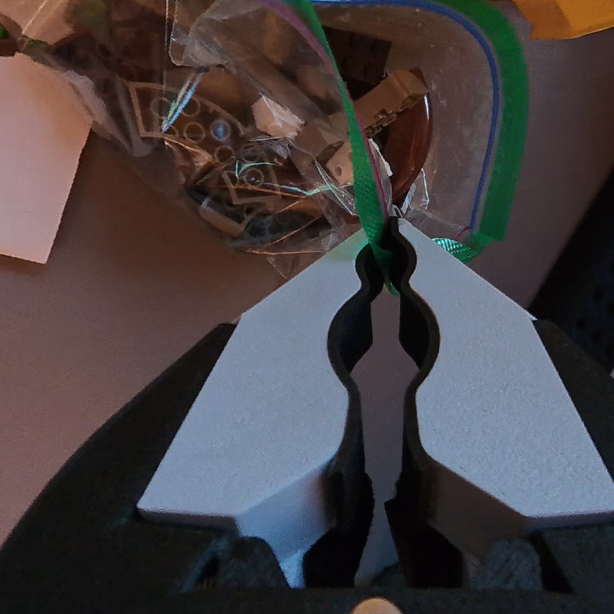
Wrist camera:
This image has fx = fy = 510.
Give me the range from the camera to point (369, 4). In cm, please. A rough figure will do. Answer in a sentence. I'd say 15 centimeters.
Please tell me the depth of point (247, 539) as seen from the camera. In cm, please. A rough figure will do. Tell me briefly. 7 centimeters from the camera.
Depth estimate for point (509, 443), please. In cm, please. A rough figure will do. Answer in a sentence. Its depth is about 7 centimeters.
